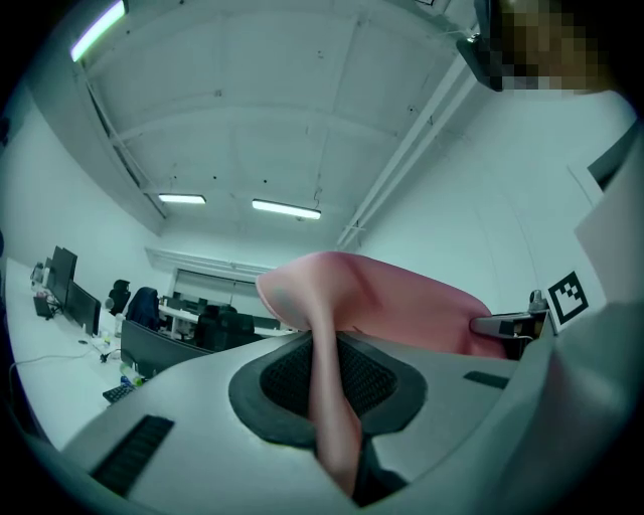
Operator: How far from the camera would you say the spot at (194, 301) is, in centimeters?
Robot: 307.4 cm
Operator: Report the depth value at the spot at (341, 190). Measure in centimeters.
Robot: 271.3 cm
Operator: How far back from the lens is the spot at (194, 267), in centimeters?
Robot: 311.2 cm
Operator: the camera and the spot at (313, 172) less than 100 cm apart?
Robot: no
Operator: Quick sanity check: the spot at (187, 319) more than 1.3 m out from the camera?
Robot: yes
